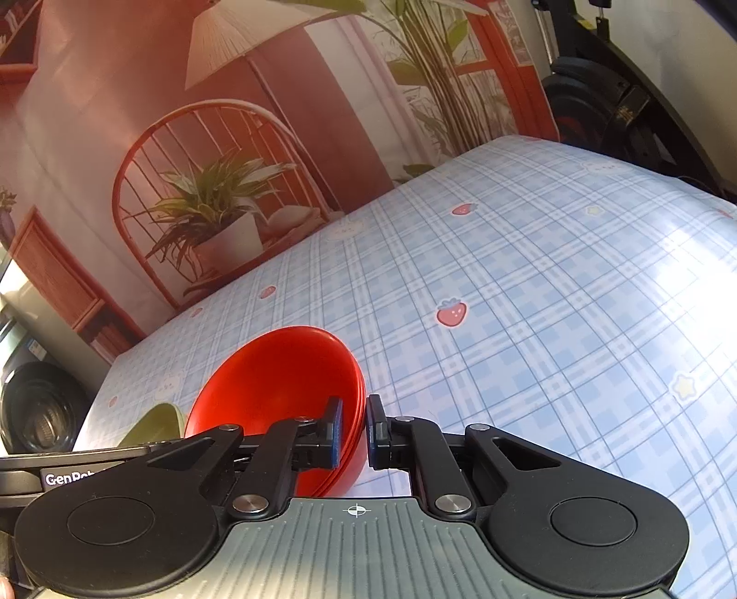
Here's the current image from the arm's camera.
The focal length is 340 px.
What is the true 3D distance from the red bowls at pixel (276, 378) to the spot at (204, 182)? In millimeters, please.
513 mm.
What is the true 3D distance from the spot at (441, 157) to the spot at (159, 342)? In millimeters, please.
636 mm.
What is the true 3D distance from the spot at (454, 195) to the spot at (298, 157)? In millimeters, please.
316 mm.
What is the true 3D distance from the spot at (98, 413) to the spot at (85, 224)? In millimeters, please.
389 mm.
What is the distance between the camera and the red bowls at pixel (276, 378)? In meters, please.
0.205 m.
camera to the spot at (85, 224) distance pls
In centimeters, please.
54.1 cm.
